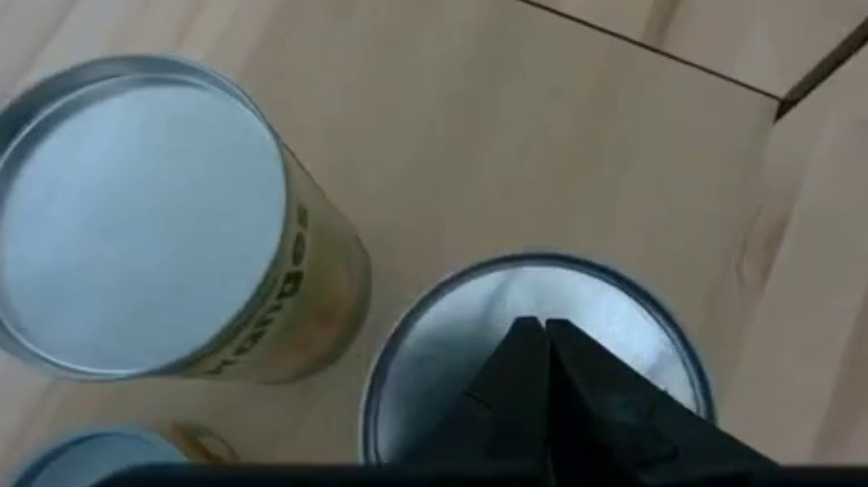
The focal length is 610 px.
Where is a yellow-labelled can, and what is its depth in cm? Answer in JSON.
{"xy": [125, 212], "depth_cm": 12.8}
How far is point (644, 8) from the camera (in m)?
0.302
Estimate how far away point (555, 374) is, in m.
0.085
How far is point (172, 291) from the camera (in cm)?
12.4
